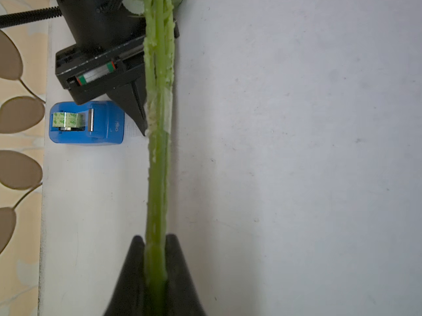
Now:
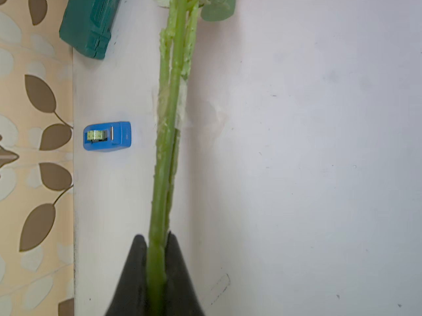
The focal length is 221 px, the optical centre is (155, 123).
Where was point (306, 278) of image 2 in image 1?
out of view
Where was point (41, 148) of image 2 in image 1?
out of view
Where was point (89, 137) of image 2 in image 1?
[55, 122]
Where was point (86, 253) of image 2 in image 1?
[53, 282]
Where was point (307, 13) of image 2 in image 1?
out of view
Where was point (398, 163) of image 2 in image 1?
out of view
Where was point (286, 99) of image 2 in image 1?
out of view
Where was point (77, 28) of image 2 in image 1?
out of view
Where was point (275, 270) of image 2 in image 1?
out of view
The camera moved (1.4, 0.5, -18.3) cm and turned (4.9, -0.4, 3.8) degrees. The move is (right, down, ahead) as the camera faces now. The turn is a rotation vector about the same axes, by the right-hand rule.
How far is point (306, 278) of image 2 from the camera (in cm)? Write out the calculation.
Match in image 1: out of view, so can't triangulate
Depth ≈ 24.5 cm
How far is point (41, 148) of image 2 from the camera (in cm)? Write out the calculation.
Match in image 1: out of view, so can't triangulate
Depth ≈ 60.3 cm
